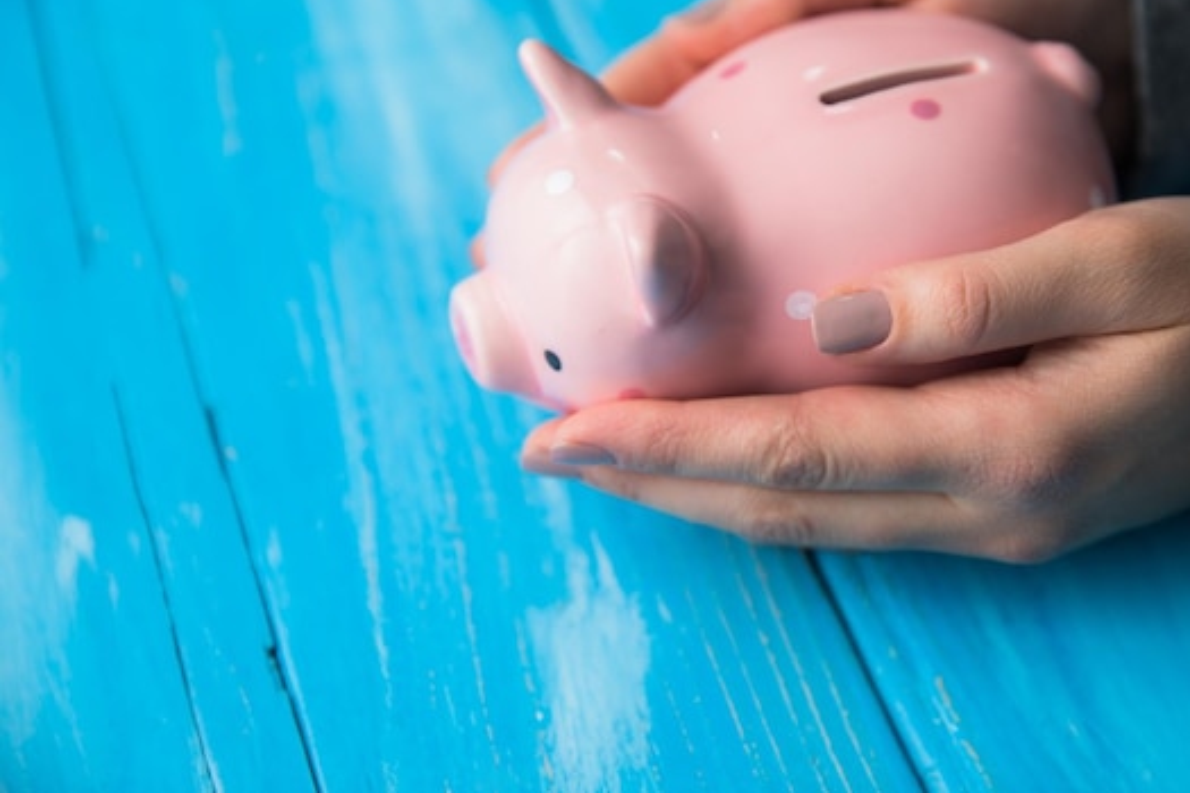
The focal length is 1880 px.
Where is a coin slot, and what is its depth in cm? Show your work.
Pixel: (896, 80)
Opposite edges: (819, 98), (978, 64)
Span in pixels = √((978 - 819)² + (98 - 64)²) = 163 px
True span ≈ 3.3 cm
Distance from the camera = focal length × true span / span in pixels = 1880 × 3.3 / 163 = 38.1 cm
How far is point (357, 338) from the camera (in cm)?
45.5
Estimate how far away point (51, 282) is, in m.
0.46
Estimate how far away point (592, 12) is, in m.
0.51
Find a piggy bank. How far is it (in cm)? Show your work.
Pixel: (765, 205)
Opposite edges: (452, 318), (1095, 82)
Span in pixels = √((1095 - 452)² + (318 - 82)²) = 685 px
True span ≈ 13.8 cm
Distance from the camera = focal length × true span / span in pixels = 1880 × 13.8 / 685 = 37.9 cm
